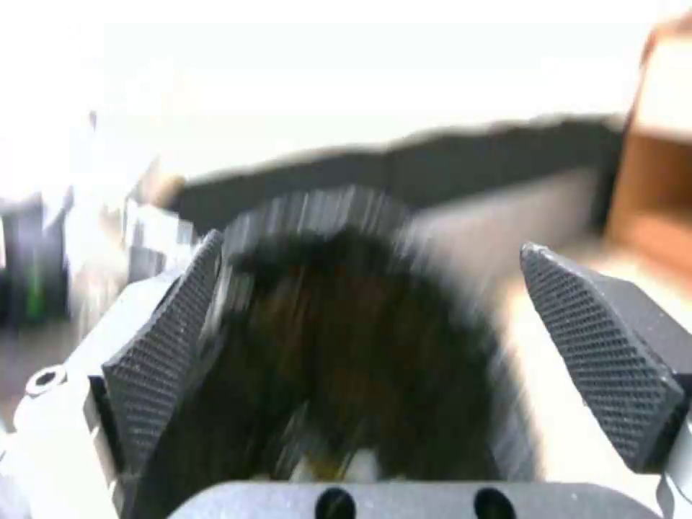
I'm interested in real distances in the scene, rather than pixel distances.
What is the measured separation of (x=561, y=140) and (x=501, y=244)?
227mm

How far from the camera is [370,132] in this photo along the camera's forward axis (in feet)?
2.008

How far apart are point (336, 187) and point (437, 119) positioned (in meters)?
0.214

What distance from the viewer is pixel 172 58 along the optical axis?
0.425m

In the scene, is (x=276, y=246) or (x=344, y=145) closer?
(x=276, y=246)

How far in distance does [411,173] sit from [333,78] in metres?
0.227

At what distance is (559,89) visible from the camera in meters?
0.719

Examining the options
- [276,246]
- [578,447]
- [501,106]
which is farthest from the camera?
[501,106]

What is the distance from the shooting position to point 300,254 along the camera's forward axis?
0.880ft

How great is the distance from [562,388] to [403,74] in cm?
46.4

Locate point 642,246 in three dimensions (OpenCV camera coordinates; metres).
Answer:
(0.736, -0.022, 0.864)

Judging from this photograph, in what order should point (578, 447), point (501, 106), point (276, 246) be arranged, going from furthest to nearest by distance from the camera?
1. point (501, 106)
2. point (578, 447)
3. point (276, 246)

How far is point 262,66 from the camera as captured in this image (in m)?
0.466

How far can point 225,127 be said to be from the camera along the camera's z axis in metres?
0.493

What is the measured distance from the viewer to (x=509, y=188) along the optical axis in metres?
0.780

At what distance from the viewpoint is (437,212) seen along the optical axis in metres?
0.699

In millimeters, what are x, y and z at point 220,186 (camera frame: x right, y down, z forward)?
(-197, -84, 540)

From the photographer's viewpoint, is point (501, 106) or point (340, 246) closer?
point (340, 246)

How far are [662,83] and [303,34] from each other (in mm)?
857

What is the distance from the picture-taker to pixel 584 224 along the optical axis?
3.100 ft

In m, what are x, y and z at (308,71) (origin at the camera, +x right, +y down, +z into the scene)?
(-0.055, -0.200, 0.496)

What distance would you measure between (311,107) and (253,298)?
12.78 inches

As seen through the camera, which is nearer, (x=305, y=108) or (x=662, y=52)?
(x=305, y=108)
